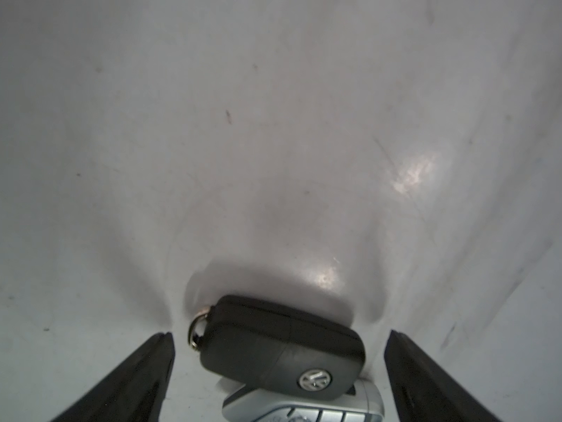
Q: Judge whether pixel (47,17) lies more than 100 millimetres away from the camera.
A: Nope
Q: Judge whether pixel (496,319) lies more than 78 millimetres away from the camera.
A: Yep
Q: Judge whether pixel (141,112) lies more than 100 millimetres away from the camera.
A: Nope
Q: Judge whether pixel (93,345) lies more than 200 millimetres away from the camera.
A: Nope
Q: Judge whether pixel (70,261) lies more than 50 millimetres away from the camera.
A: Yep
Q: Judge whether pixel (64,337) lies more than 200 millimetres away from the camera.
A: Nope
